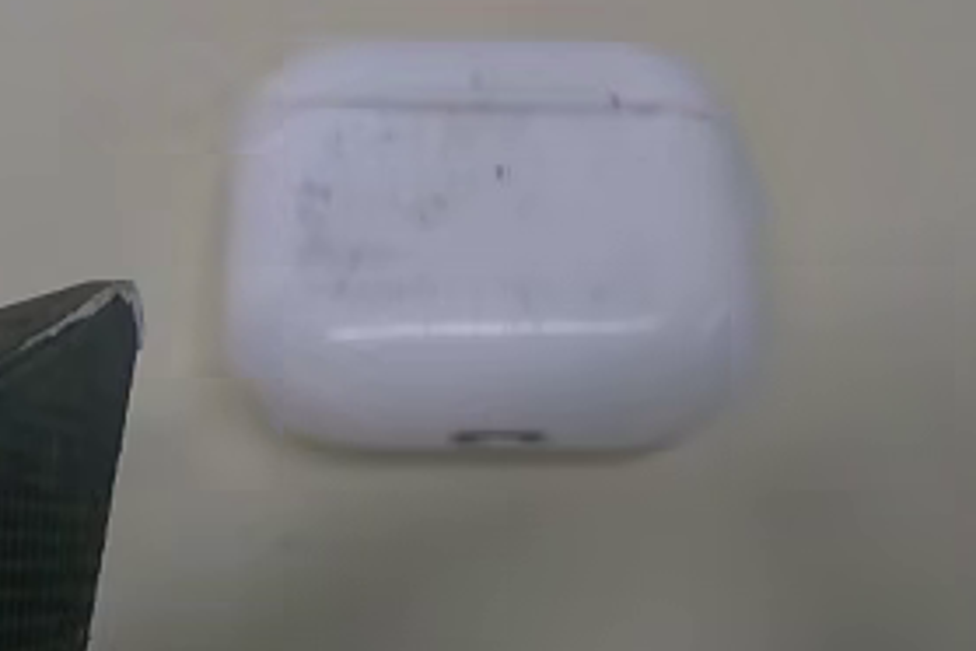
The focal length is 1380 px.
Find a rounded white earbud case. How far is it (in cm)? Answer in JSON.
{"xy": [494, 236], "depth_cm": 13.2}
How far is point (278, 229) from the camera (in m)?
0.131
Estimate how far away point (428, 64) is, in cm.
14.4
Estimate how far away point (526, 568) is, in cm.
13.1
